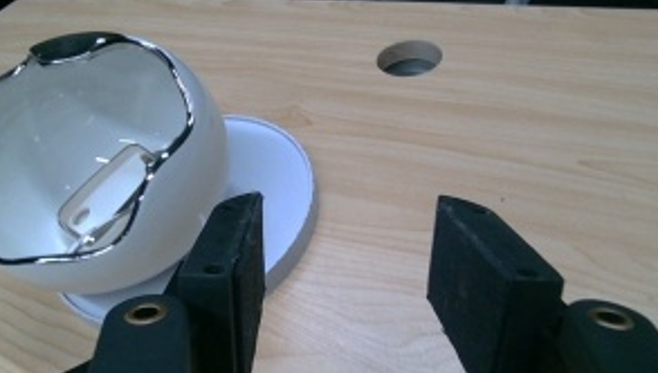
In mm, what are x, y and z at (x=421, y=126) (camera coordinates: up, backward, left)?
(39, -330, -61)

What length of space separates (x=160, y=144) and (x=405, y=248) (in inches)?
6.21

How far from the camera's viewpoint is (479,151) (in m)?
0.306

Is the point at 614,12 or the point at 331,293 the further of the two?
the point at 614,12

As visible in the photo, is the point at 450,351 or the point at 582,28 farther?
the point at 582,28

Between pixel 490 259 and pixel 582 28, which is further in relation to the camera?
pixel 582 28

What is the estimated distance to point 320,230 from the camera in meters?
0.282

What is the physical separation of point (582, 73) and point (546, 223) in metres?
0.138

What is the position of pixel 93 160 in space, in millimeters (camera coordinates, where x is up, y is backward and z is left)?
(15, -291, 143)

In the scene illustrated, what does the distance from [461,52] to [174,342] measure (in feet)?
1.185

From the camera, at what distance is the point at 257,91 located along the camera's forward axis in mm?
390

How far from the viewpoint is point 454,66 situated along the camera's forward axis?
1.214 feet

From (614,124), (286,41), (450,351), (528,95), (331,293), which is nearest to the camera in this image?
(450,351)

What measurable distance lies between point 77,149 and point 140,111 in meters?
0.045

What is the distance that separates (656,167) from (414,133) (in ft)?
0.449

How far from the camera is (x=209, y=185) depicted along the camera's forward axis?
0.231 meters

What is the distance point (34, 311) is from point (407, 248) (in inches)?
8.59

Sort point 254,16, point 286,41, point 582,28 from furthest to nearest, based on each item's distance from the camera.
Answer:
point 254,16 → point 286,41 → point 582,28

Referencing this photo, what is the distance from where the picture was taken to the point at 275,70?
40.6 cm

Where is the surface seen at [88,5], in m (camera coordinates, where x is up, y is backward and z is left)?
(0.211, -0.571, 0.281)

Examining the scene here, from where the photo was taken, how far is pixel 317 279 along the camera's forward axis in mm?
258

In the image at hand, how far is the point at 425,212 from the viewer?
27.9cm

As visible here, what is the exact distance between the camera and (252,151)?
1.046ft
